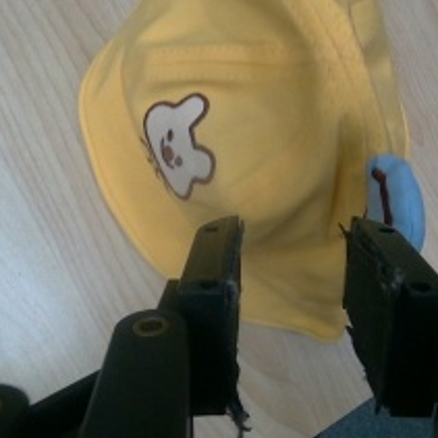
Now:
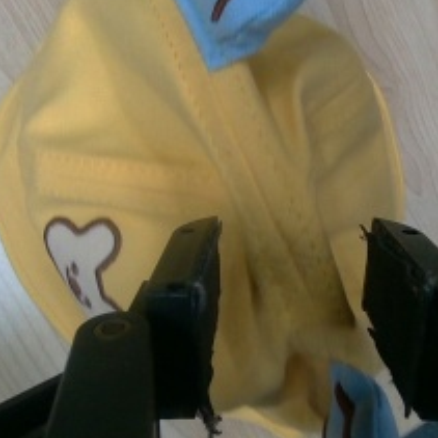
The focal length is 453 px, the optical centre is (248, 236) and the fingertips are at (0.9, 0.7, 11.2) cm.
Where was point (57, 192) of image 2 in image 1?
[160, 77]
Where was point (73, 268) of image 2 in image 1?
[169, 136]
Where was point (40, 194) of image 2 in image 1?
[147, 81]
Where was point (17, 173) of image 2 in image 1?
[119, 88]
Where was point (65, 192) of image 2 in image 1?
[168, 75]
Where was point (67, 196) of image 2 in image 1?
[169, 78]
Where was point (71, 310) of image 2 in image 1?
[152, 212]
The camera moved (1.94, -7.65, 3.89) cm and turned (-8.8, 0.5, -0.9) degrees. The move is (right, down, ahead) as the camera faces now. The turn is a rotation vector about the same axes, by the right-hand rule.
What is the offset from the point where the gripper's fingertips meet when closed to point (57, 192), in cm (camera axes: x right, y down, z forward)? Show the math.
Same point in image 1: (160, 77)
Lens distortion: small
With the camera's turn undone = (160, 77) rotated by (8.8, -0.5, 0.9) degrees = (153, -8)
Shift in y = -8 - 192 = -200 px
Pixels from centre = -8 - 236 = -244 px
Depth = (focal length · move down - pixels from centre · move ahead) / shift = (453 · (-7.65) - (-244) · 3.89) / (-200) = (-3465.45 - (-949.16)) / (-200) = -2516.29 / (-200) = 12.6 cm
Right of the camera = (x - centre x) · depth / focal length = (57 - 248) · 12.6 / 453 = -5.3 cm
Down from the camera = (y - centre y) · depth / focal length = (192 - 236) · 12.6 / 453 = -1.2 cm
From the fingertips = (right, down, depth) - fingertips = (-5.3, -1.2, 12.6) - (0.9, 0.7, 11.2) = (-6.2, -1.9, 1.4) cm
Between the fingers? no
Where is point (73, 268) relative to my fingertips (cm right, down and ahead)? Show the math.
Same point in image 1: (169, 136)
Lens distortion: small
With the camera's turn undone = (169, 136) rotated by (8.8, -0.5, 0.9) degrees = (163, 58)
Shift in y = 58 - 268 = -210 px
Pixels from centre = 58 - 236 = -178 px
Depth = (focal length · move down - pixels from centre · move ahead) / shift = (453 · (-7.65) - (-178) · 3.89) / (-210) = (-3465.45 - (-692.42)) / (-210) = -2773.03 / (-210) = 13.2 cm
Right of the camera = (x - centre x) · depth / focal length = (73 - 248) · 13.2 / 453 = -5.1 cm
Down from the camera = (y - centre y) · depth / focal length = (268 - 236) · 13.2 / 453 = 0.9 cm
From the fingertips = (right, down, depth) - fingertips = (-5.1, 0.9, 13.2) - (0.9, 0.7, 11.2) = (-6.0, 0.2, 2.0) cm
Between the fingers? no
